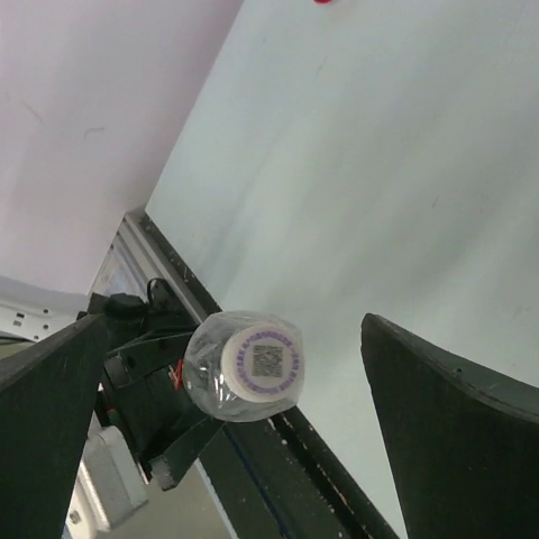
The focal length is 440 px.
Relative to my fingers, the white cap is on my right.
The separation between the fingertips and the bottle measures 0.03 m.
